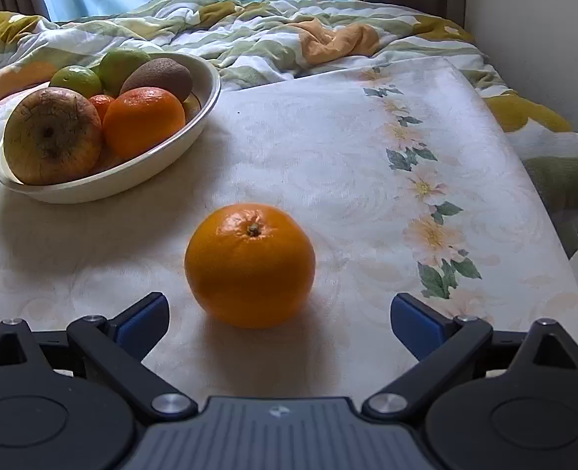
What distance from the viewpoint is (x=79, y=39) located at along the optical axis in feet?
2.38

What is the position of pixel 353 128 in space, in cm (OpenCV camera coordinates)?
(4.8, -7.9, 26.5)

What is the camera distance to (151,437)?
0.161ft

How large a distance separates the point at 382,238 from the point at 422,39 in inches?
32.12

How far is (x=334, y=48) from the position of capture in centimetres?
72.8

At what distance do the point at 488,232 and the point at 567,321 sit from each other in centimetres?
7.2

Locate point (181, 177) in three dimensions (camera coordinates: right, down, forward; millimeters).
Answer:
(-71, -38, 235)

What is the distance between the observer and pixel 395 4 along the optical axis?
43.49 inches

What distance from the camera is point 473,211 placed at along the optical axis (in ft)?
0.68

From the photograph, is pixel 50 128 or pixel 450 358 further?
pixel 50 128

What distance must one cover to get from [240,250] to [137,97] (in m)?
0.14

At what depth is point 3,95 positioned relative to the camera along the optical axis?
0.68 metres

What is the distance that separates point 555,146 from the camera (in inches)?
15.20

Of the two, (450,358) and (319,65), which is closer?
(450,358)

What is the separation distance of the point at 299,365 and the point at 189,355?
0.05 m

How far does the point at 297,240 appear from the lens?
0.15 metres

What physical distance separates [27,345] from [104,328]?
2.4 centimetres

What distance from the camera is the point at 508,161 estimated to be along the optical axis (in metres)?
0.22

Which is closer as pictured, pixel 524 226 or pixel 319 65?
pixel 524 226

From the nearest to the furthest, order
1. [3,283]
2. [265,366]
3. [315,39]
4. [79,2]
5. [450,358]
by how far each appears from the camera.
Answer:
[450,358] → [265,366] → [3,283] → [315,39] → [79,2]

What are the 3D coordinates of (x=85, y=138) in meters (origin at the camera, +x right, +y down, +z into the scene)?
(-0.125, -0.058, 0.197)

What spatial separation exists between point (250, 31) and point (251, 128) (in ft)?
2.33

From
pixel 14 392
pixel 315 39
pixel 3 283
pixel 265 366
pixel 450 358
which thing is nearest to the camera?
pixel 14 392
